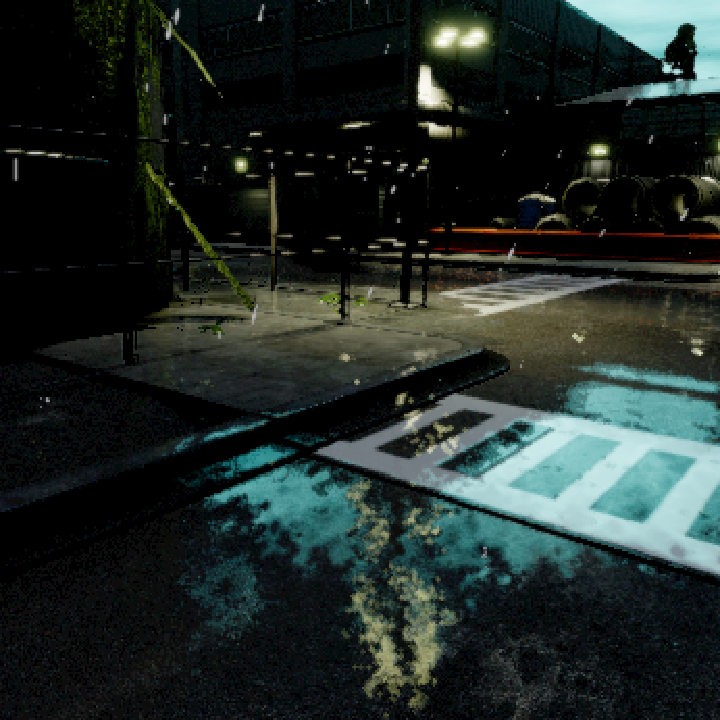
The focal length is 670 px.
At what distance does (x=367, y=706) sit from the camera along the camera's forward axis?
3.18 meters

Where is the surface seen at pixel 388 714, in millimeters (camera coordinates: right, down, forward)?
(125, 1697, 3135)

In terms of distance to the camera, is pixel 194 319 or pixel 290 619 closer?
pixel 290 619

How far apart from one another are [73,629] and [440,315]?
11725 mm

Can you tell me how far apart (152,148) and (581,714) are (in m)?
12.7

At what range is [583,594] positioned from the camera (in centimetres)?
425

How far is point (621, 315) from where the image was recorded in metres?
15.8

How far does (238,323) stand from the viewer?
12261 mm

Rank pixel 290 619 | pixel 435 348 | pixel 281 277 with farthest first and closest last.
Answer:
pixel 281 277
pixel 435 348
pixel 290 619

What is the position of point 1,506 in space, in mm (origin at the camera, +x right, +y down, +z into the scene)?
(-2539, 1039, 4483)

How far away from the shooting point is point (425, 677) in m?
3.41

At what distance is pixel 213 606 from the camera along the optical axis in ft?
12.9

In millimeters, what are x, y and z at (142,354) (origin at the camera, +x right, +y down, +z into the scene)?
(-3191, -61, 9491)

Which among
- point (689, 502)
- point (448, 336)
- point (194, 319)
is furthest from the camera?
point (194, 319)

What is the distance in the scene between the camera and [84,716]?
300 cm

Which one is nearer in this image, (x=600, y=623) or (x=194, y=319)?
(x=600, y=623)

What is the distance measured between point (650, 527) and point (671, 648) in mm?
1560

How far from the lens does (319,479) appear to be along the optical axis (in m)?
5.88

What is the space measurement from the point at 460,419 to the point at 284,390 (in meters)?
2.08

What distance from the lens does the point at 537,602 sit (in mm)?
4131

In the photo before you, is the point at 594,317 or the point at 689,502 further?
the point at 594,317

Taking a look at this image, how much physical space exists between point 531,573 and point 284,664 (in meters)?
1.85

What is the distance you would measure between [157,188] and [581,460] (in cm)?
1003
